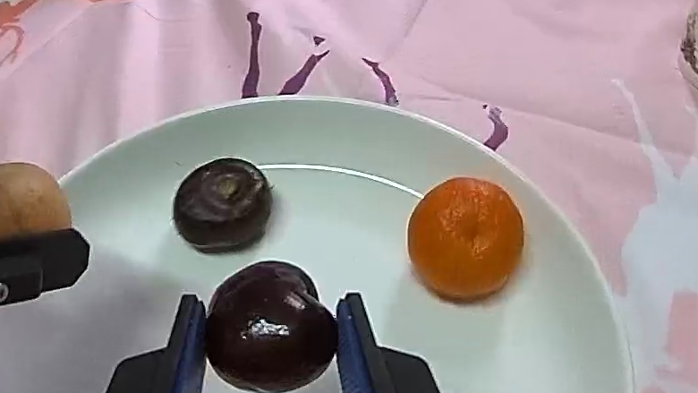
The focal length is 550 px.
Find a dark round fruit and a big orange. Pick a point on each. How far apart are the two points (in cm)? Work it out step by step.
Dark round fruit: pixel (269, 328), depth ≈ 11.8 cm
Big orange: pixel (468, 227), depth ≈ 18.9 cm
Gap in the image plane ≈ 7.2 cm
Depth gap = 18.9 − 11.8 = 7.1 cm
Distance = √(gap in the image plane² + depth gap²) = √(7.2² + 7.1²) = 10.1 cm
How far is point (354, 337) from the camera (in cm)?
10.3
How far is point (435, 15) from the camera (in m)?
0.344
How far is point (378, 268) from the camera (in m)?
0.223
